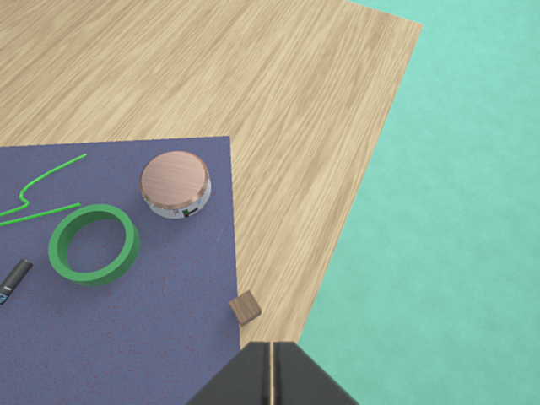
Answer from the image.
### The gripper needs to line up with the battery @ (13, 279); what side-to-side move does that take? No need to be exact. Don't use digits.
Left: eleven inches

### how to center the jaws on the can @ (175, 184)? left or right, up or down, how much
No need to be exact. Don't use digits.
Left: five inches, then up: two inches

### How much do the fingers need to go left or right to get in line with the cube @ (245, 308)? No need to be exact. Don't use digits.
Left: one inch

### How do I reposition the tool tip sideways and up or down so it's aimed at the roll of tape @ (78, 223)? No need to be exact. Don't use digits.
Left: nine inches, then up: zero inches

